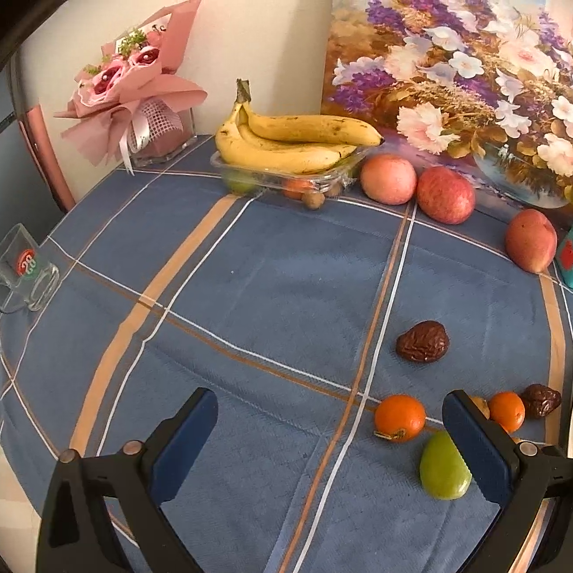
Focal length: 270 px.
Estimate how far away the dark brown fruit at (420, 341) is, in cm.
21.6
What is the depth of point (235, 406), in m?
0.193
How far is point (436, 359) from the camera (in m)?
0.207
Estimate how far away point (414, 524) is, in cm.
14.8
